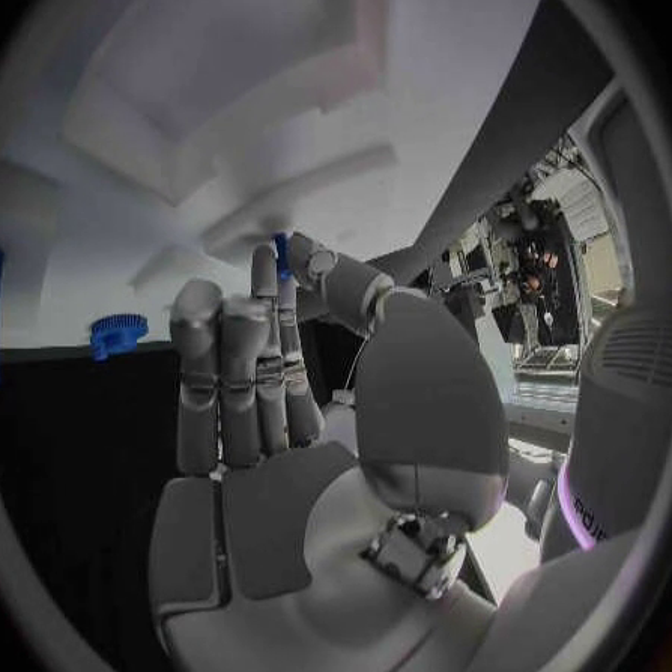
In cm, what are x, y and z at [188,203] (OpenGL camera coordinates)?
(-6.5, 4.7, -6.7)

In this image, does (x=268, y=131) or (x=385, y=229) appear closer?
(x=268, y=131)

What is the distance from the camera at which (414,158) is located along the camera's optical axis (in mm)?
88

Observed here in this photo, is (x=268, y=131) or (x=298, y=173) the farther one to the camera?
(x=298, y=173)

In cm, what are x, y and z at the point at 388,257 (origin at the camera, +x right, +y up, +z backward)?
(7.4, 8.7, -26.9)

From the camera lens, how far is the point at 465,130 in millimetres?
70

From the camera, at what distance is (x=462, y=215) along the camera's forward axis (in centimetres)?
18.8

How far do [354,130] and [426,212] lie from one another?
118 millimetres

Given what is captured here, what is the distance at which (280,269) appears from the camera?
111 millimetres

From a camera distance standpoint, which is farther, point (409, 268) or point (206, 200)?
point (409, 268)

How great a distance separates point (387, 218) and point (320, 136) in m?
0.097

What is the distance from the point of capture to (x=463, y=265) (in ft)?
4.644

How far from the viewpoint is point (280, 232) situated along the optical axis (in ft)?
0.365

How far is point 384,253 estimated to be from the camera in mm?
233

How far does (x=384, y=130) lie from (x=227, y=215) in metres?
0.082

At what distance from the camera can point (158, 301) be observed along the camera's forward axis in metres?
0.132

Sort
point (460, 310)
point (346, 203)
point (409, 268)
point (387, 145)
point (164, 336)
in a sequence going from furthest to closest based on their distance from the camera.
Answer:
point (460, 310), point (409, 268), point (164, 336), point (346, 203), point (387, 145)

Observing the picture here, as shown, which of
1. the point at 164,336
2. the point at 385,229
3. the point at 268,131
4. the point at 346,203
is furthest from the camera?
the point at 164,336

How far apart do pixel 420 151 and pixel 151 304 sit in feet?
0.719

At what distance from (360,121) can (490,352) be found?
4131 mm

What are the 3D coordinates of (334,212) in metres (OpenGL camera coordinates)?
(0.000, 0.059, -0.113)

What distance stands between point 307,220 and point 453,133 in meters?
0.090

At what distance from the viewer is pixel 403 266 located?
0.352 meters
